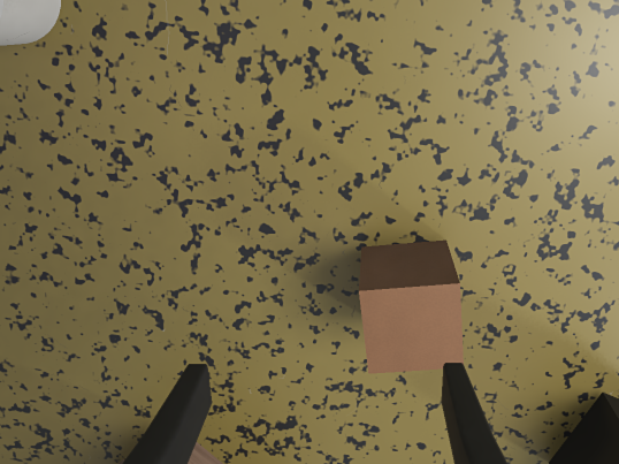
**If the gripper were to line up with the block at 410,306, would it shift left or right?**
right

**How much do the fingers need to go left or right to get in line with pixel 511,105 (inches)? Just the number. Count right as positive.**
2.7

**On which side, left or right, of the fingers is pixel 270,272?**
left

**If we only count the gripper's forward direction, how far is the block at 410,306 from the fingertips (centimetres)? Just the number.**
5.4

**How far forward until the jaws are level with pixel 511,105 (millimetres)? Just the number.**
89

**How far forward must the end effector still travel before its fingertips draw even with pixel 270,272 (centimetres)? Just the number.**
9.3

